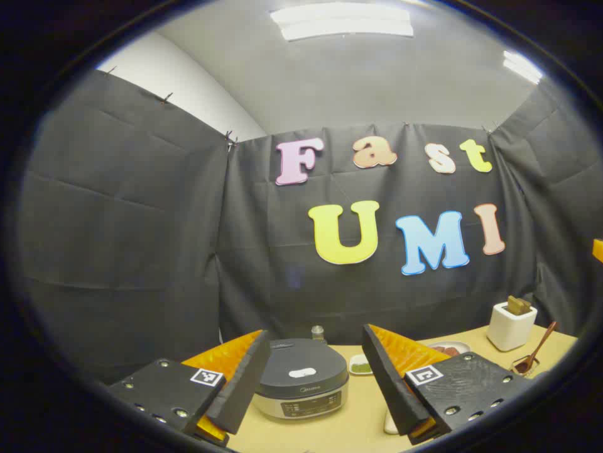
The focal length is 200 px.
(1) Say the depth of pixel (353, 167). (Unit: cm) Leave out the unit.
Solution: 110.1
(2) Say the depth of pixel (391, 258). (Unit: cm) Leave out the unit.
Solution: 90.0
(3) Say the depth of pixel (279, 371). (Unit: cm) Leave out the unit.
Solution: 27.5
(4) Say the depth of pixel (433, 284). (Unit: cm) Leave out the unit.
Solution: 80.0
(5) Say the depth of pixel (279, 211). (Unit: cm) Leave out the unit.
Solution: 111.2
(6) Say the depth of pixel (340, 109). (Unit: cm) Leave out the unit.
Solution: 252.7
